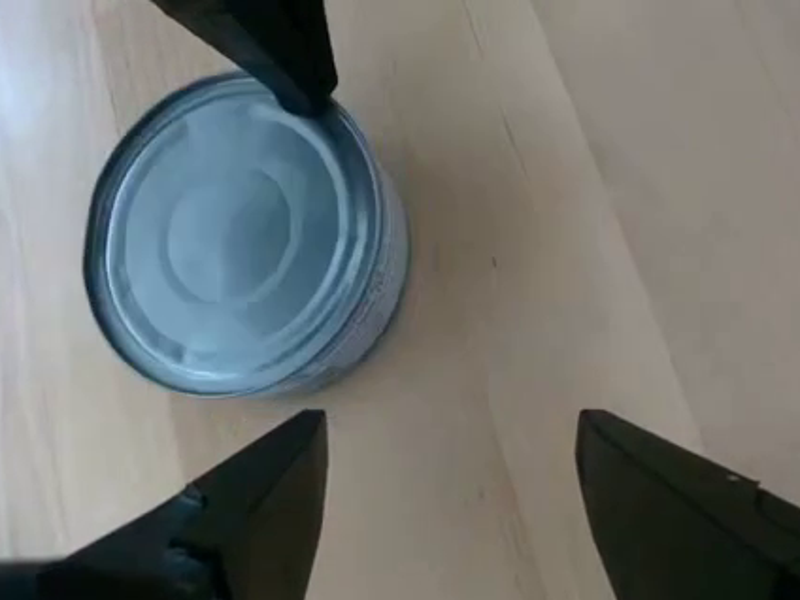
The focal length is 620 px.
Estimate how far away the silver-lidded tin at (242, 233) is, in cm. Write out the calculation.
Actual size ≈ 9.0 cm
Endpoints: (85, 233), (406, 233)
Size in pixels = 406 - 85 = 321 px
Depth = focal length · actual size / size in pixels = 620 · 9.0 / 321 = 17.4 cm
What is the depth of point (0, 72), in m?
0.234
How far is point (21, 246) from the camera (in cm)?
21.8
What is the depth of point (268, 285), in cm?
16.9
